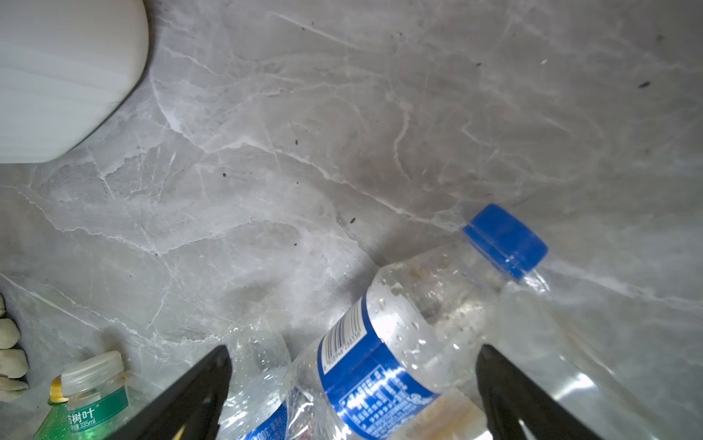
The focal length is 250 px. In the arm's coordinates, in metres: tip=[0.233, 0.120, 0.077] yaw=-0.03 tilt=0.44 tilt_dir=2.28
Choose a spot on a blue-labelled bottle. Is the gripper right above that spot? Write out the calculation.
Blue-labelled bottle: pixel (398, 334)
Spot straight below the gripper: (364, 331)
Offset right in the picture ≈ 0.016 m
Offset up in the picture ≈ 0.002 m
Picture right, in the arm's axes = (cos(yaw), sin(yaw)) = (cos(-0.03), sin(-0.03)) = (1.000, -0.030)
Picture up, in the arm's axes = (-sin(yaw), cos(yaw)) = (0.030, 1.000)
Move = offset right × picture right + offset up × picture up = 0.016 × (1.000, -0.030) + 0.002 × (0.030, 1.000) = (0.016, 0.002) m
Goal = tip + move = (0.233, 0.120) + (0.016, 0.002) = (0.249, 0.122) m
Length of the move = √(0.016² + 0.002²) = 0.016 m
Lined up (within 0.02 m)? 0.016 < 0.02, so yes
